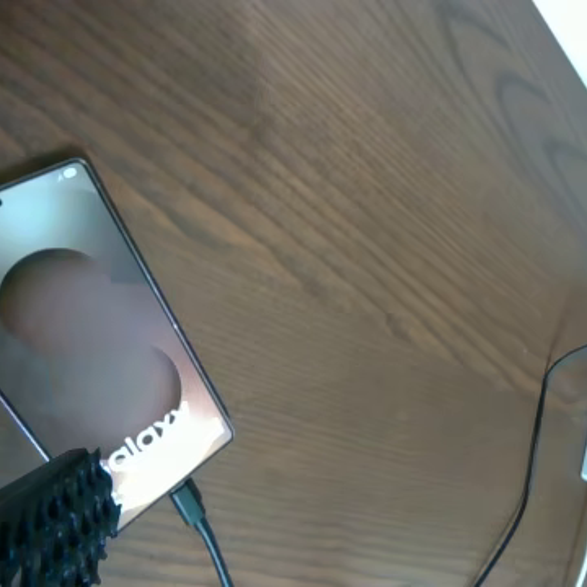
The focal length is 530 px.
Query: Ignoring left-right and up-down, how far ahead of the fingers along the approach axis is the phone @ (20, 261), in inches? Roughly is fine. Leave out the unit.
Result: 5
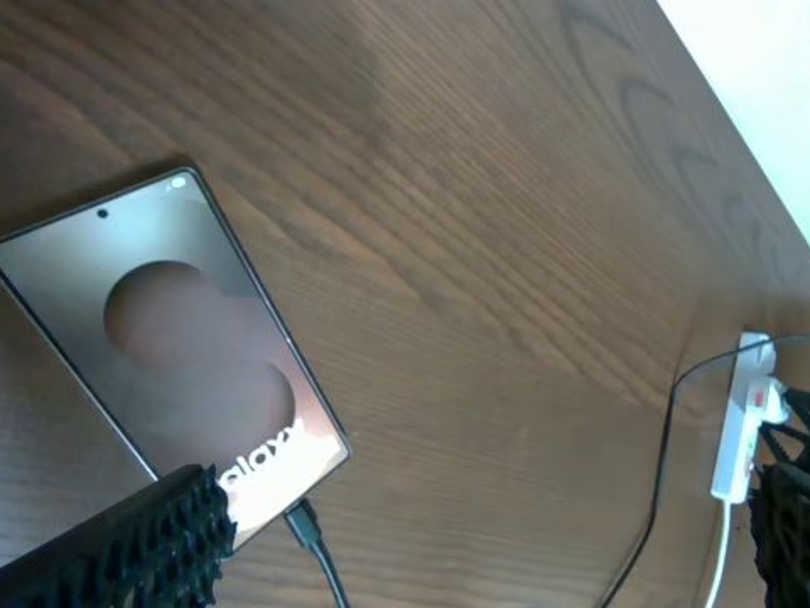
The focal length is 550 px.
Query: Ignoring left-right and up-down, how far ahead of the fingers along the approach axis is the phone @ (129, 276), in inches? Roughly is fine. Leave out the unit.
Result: 5
